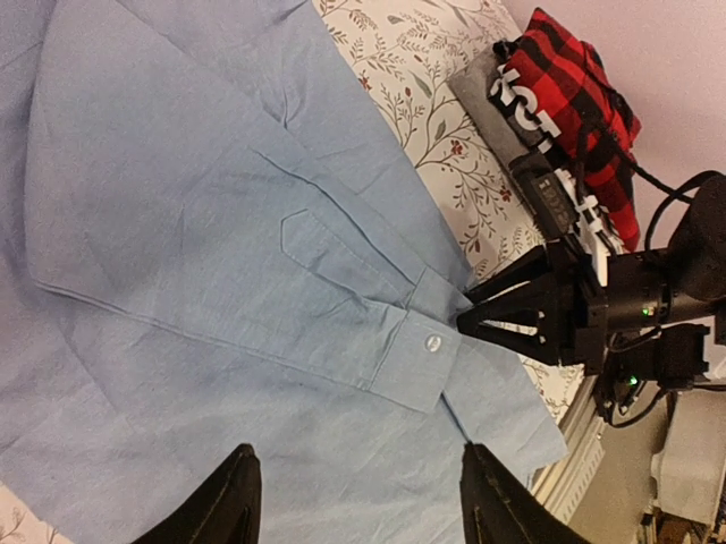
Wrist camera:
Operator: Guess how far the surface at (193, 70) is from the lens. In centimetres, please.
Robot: about 21.8 cm
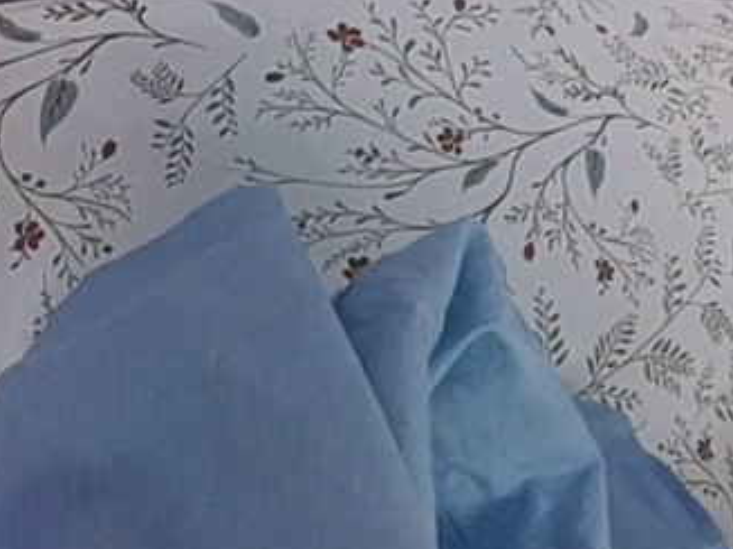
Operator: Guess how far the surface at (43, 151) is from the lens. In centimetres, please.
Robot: about 30.6 cm
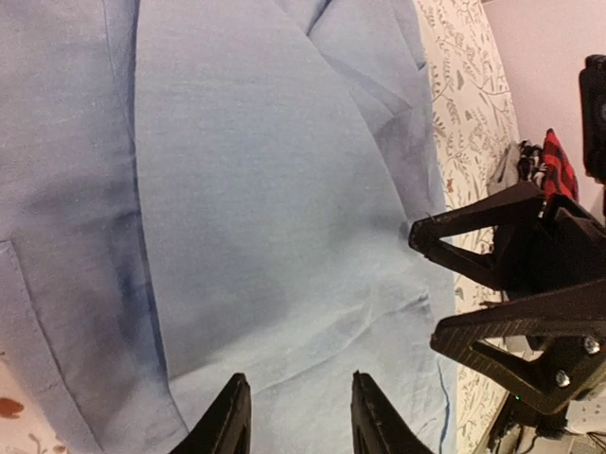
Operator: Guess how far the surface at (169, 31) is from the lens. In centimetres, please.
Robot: about 10.3 cm
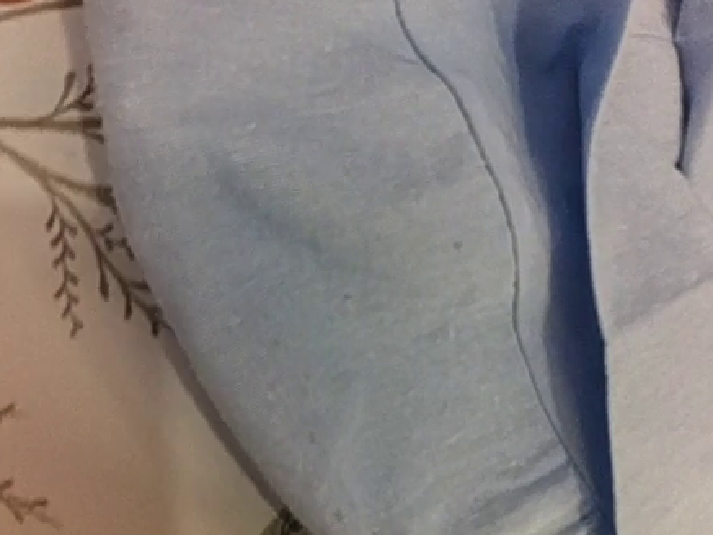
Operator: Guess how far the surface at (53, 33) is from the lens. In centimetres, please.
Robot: about 7.3 cm
